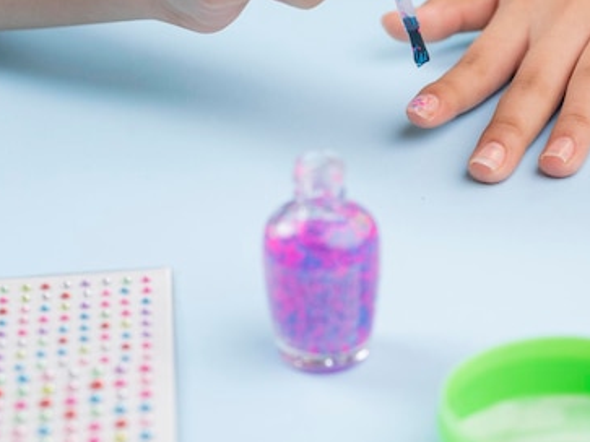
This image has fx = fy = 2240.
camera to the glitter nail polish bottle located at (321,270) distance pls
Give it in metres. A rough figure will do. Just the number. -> 0.66
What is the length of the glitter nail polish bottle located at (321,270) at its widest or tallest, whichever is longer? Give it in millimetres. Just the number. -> 65
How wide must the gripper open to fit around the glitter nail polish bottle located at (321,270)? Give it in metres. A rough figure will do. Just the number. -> 0.03
